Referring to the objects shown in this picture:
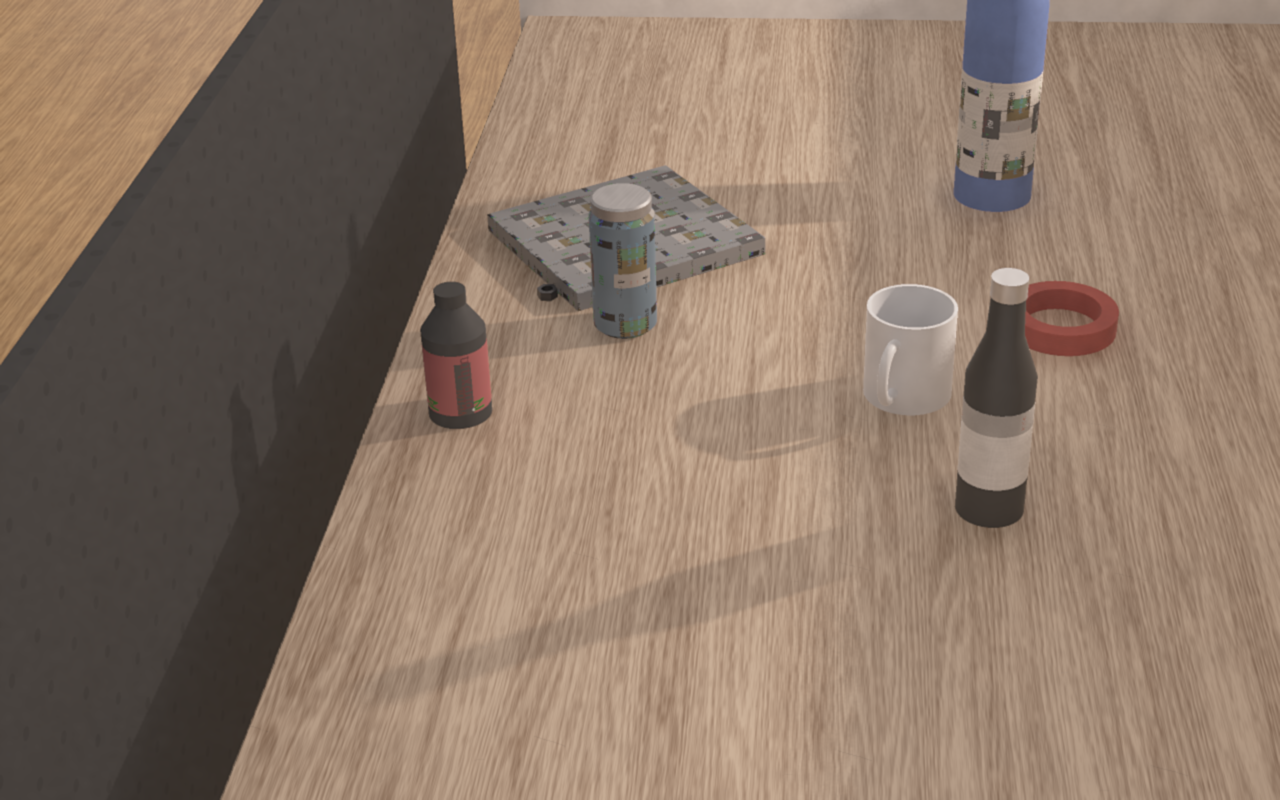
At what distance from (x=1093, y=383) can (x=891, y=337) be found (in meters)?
0.223

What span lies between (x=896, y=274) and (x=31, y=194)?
8.305ft

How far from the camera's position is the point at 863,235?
6.854 ft

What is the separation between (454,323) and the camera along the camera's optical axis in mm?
1734

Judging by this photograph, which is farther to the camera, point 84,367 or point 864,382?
point 864,382

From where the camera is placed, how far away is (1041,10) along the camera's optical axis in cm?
201.2

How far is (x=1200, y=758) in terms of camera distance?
4.558ft

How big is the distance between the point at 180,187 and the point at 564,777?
0.592m

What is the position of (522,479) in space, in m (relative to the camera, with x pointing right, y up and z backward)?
(-0.106, -0.072, -1.712)

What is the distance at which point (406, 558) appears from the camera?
1617mm

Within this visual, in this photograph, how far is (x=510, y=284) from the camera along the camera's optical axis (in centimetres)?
201.7

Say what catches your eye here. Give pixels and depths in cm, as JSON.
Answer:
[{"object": "jar", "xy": [623, 260], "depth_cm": 186.0}]

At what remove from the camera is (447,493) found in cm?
169.6

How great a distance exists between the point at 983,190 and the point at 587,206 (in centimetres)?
44.4

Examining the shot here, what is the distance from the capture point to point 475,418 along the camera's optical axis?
1783 millimetres

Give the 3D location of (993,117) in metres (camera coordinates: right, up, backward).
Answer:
(0.387, 0.309, -2.068)

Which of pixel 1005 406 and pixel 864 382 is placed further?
pixel 864 382

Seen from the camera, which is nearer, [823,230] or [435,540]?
[435,540]
